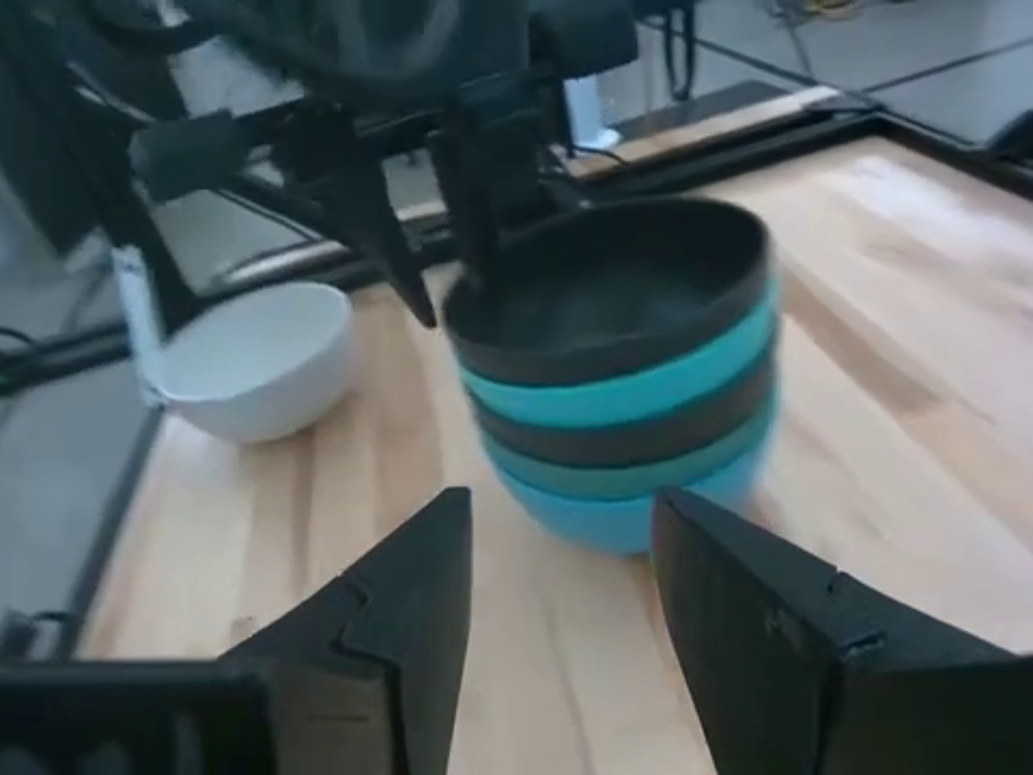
> Answer down or up: on screen, which way is the top black bowl near (629,280) from the teal bowl near (605,526)?
up
> Estimate the width of the white bowl near (274,334): is it below 0.3 m? Return a boolean.
true
> Seen from the wrist camera, is moving the white bowl near (274,334) toward the top black bowl near (629,280) a move to the right or to the left?
right
